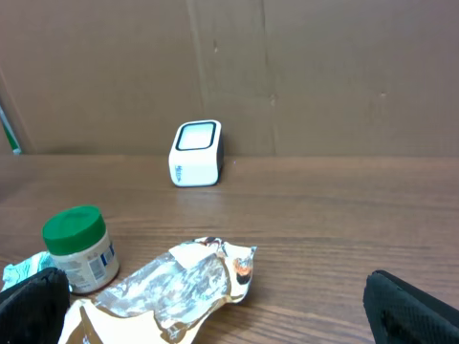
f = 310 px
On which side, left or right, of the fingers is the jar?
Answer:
left
